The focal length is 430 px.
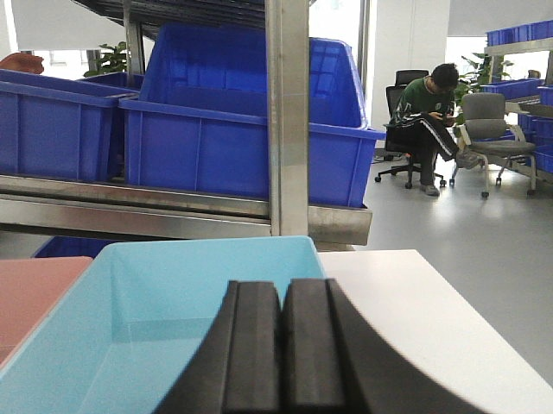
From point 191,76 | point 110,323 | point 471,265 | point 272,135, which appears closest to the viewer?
point 110,323

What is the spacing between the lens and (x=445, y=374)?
44.0 cm

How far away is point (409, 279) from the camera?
0.64 metres

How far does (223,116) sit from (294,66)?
0.16 m

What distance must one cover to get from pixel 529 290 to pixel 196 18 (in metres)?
2.23

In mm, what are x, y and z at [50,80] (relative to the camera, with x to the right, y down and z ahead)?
(-449, -223, 875)

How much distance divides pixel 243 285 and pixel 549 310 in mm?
2569

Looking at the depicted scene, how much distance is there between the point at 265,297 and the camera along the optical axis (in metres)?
0.10

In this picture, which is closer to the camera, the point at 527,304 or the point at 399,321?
the point at 399,321

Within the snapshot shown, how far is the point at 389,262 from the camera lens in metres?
0.70

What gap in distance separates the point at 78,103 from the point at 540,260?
2.88m

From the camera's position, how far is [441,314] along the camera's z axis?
54.3 centimetres

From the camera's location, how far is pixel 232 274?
499 millimetres

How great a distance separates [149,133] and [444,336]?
1.786ft

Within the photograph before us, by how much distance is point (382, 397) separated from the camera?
0.07 meters

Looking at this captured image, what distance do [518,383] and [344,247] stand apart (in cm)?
37.8

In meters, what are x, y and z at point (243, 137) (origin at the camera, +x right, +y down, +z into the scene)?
(-0.054, -0.093, 0.744)

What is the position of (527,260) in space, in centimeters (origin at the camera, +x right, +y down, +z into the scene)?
(159.0, 43.4, 272.2)

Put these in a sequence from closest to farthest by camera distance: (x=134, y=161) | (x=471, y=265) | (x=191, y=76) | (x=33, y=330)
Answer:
(x=33, y=330), (x=134, y=161), (x=191, y=76), (x=471, y=265)

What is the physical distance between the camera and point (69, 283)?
1.482ft

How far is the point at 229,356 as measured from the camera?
8.3 centimetres

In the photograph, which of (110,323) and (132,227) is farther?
(132,227)

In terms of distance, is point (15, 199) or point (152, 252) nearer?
point (152, 252)
